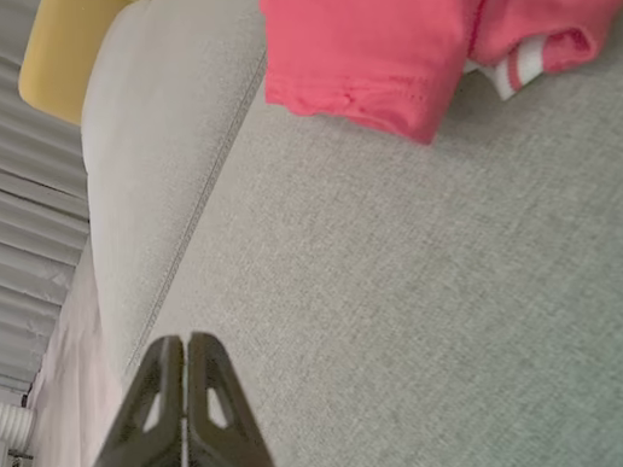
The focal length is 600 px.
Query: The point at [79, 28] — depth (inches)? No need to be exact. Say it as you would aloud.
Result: one hundred inches
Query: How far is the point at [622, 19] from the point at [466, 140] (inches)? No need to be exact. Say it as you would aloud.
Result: two inches
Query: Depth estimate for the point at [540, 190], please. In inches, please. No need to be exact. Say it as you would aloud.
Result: seven inches
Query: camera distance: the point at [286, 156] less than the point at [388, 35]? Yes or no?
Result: no
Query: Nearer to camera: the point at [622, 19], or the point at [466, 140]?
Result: the point at [622, 19]
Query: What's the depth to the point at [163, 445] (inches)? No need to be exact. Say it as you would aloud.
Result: three inches
